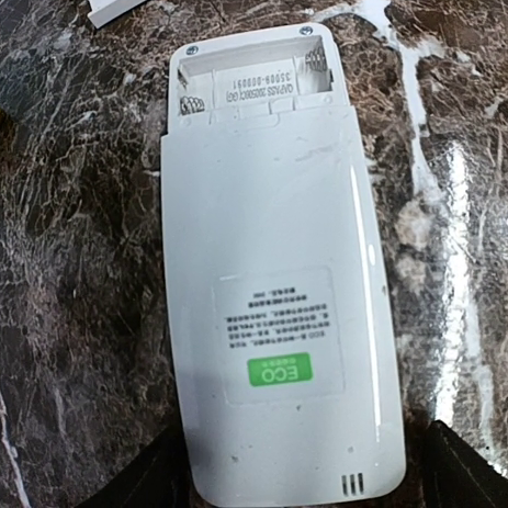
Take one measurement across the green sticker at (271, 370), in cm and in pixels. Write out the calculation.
Actual size ~ 1.4 cm
Endpoints: (249, 373), (310, 366)
Apparent size = sqrt((310 - 249)**2 + (373 - 366)**2) = 61 px
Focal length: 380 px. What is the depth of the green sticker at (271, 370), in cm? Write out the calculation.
Distance = focal length * actual size / apparent size = 380 * 1.4 / 61 = 8.7 cm
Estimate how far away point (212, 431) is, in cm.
8.3
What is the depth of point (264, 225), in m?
0.090
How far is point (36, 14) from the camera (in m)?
0.134
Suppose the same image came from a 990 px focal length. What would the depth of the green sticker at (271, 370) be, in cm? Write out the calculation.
Distance = focal length * actual size / apparent size = 990 * 1.4 / 61 = 22.7 cm
